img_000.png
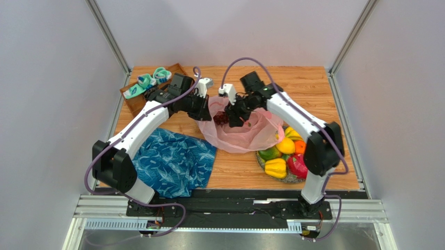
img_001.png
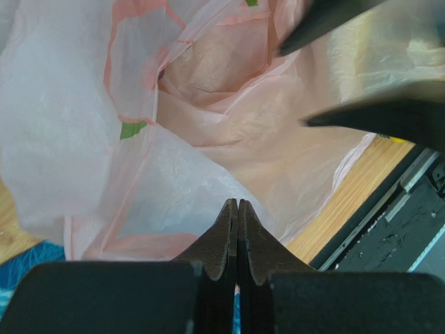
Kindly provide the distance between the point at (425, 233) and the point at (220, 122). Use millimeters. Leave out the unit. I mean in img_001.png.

394

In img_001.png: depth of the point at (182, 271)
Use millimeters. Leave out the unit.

33

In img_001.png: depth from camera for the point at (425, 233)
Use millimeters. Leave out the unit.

461

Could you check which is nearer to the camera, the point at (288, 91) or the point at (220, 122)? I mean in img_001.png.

point at (220, 122)

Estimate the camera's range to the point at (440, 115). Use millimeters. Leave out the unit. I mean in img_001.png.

114

